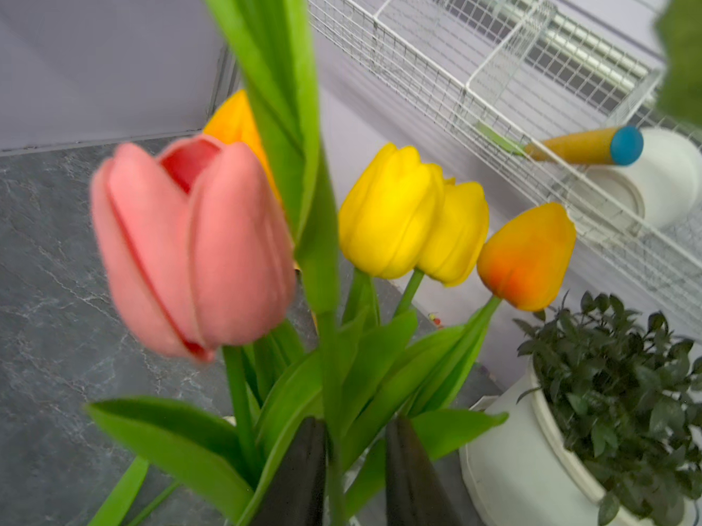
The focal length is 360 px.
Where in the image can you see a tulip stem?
[334, 455]

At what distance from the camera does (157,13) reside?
488 mm

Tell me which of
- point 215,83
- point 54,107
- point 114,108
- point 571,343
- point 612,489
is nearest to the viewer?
point 612,489

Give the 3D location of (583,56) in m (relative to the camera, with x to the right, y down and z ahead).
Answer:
(0.235, -0.195, 0.346)

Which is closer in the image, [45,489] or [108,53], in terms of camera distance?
[45,489]

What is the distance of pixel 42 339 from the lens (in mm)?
317

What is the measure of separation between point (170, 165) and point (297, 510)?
6.4 cm

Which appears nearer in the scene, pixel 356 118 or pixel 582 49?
pixel 582 49

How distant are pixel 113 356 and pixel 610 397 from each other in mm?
448

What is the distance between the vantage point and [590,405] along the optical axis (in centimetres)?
31.2

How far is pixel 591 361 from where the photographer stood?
32.1cm

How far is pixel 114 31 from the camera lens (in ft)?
1.515

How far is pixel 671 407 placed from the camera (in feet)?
0.935

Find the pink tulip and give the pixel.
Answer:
[193, 248]

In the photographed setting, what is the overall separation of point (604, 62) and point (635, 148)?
0.559 feet

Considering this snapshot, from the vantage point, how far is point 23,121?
0.450m

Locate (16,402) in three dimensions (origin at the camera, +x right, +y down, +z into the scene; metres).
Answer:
(-0.260, 0.100, 0.285)

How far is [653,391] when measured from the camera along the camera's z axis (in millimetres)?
291

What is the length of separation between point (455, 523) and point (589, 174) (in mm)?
305
